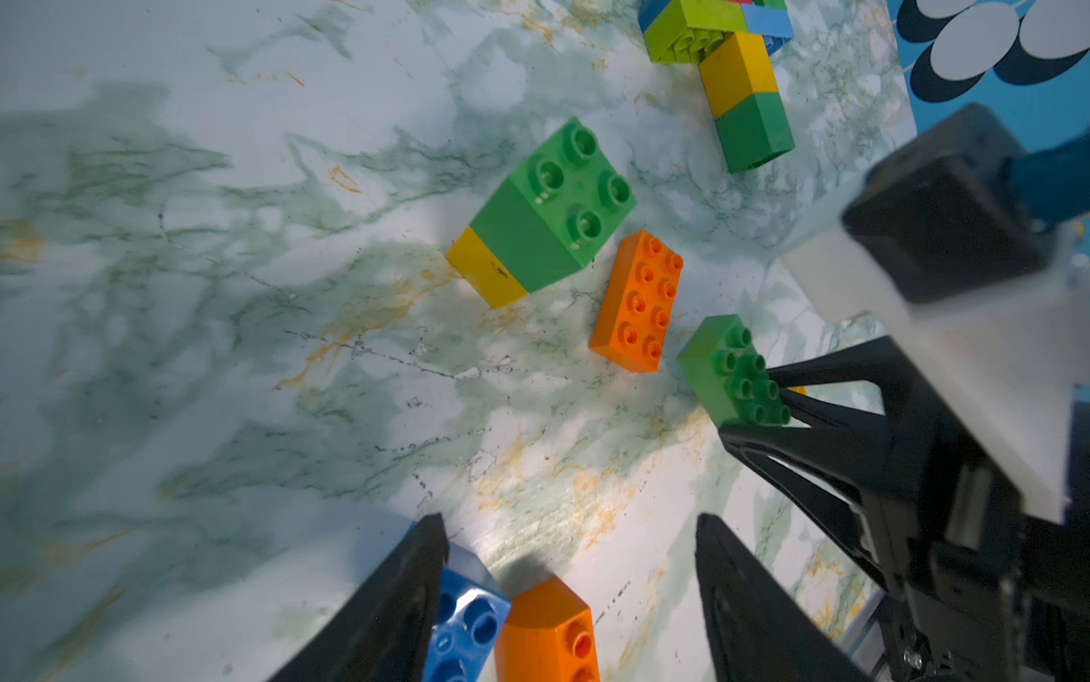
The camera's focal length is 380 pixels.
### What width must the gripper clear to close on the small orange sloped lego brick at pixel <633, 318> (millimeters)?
Approx. 35 millimeters

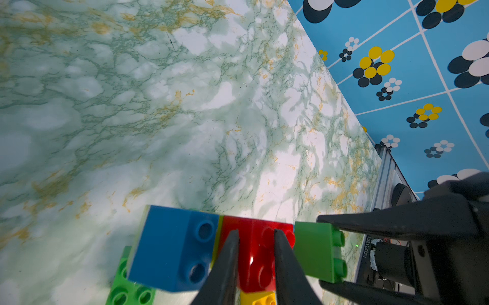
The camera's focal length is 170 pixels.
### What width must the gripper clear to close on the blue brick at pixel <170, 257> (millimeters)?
Approx. 40 millimeters

